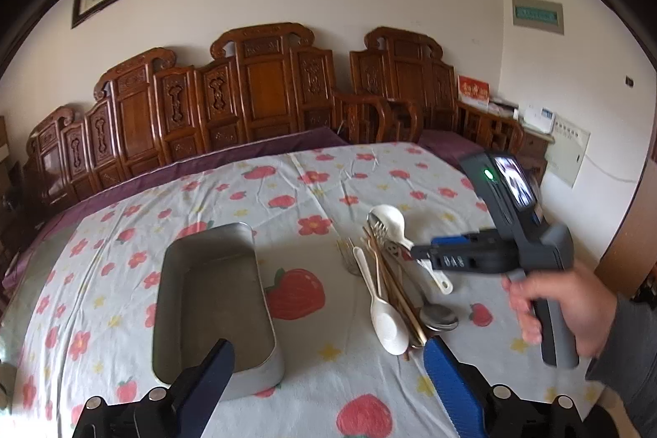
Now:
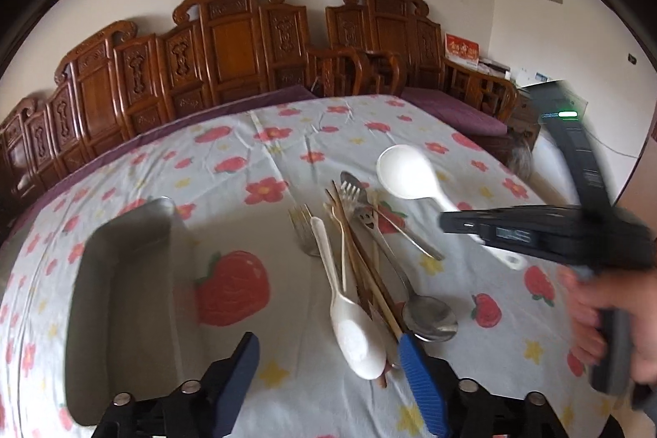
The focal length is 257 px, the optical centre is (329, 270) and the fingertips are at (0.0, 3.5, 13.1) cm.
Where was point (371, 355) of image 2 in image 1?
[398, 339]
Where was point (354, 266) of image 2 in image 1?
[385, 282]
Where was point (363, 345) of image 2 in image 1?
[393, 331]
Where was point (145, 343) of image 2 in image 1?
[223, 331]
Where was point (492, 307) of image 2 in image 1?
[485, 313]
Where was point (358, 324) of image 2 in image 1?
[390, 317]
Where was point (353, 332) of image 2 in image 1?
[386, 323]
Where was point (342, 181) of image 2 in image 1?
[374, 221]
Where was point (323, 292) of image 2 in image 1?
[363, 298]
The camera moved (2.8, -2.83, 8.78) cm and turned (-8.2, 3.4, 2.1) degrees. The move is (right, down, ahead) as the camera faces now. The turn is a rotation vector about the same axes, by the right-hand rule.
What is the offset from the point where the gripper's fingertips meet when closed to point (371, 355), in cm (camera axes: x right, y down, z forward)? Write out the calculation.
Match in image 1: (398, 339)
Lens distortion: small
Without the rotation = (398, 339) rotated by (8.2, -3.4, -2.1) degrees = (382, 298)
Disparity in y = 298 - 355 = -57 px
Pixels from centre = 298 - 270 = 28 px
Depth = (focal length * move down - pixels from centre * move ahead) / disparity = (257 * (-2.83) - 28 * 8.78) / (-57) = (-727.31 - 245.84) / (-57) = -973.15 / (-57) = 17.1 cm
Right of the camera ~ 2.9 cm
Down from the camera ~ 6.0 cm
From the fingertips = (right, down, depth) - fingertips = (2.9, 6.0, 17.1) - (0.0, 3.5, 13.1) = (2.9, 2.5, 4.0) cm
Between the fingers? no
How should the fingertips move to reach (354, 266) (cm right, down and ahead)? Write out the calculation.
Match in image 1: (385, 282)
Lens distortion: small
Without the rotation = (385, 282) rotated by (8.2, -3.4, -2.1) degrees = (369, 243)
Disparity in y = 243 - 266 = -23 px
Pixels from centre = 243 - 270 = -27 px
Depth = (focal length * move down - pixels from centre * move ahead) / disparity = (257 * (-2.83) - (-27) * 8.78) / (-23) = (-727.31 - (-237.06)) / (-23) = -490.25 / (-23) = 21.3 cm
Right of the camera = (x - centre x) * depth / focal length = (354 - 329) * 21.3 / 257 = 2.1 cm
Down from the camera = (y - centre y) * depth / focal length = (266 - 270) * 21.3 / 257 = -0.3 cm
From the fingertips = (right, down, depth) - fingertips = (2.1, -0.3, 21.3) - (0.0, 3.5, 13.1) = (2.1, -3.8, 8.2) cm
Between the fingers? no
